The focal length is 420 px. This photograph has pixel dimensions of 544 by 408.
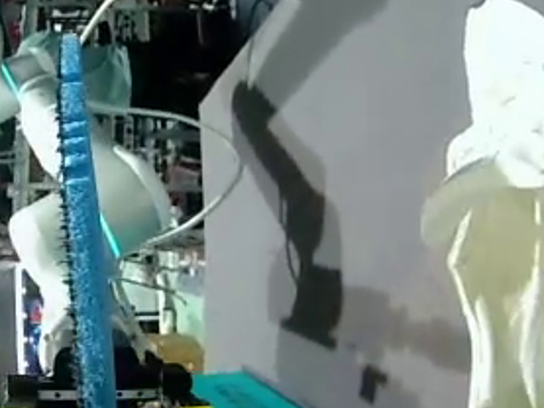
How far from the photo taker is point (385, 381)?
0.403 m

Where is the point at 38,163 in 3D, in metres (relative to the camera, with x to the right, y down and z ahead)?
(-1.313, -0.267, 2.110)

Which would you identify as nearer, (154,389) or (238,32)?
(154,389)

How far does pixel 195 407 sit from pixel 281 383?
405 millimetres

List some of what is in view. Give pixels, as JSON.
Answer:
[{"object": "insole", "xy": [83, 248]}]

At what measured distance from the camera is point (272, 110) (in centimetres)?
67.6

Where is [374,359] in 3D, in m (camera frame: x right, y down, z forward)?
(0.120, 0.160, 0.425)

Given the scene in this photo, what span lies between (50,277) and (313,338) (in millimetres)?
347

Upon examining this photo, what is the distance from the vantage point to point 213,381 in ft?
2.149

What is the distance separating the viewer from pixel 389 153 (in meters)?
0.428

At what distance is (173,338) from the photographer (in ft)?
11.230

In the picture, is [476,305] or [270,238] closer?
[476,305]

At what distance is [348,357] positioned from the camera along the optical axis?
18.41 inches

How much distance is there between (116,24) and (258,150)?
2.206 metres

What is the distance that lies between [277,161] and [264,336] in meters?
0.288

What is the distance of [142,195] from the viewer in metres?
0.423

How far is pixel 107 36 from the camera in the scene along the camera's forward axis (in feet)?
7.917

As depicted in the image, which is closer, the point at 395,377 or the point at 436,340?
the point at 436,340
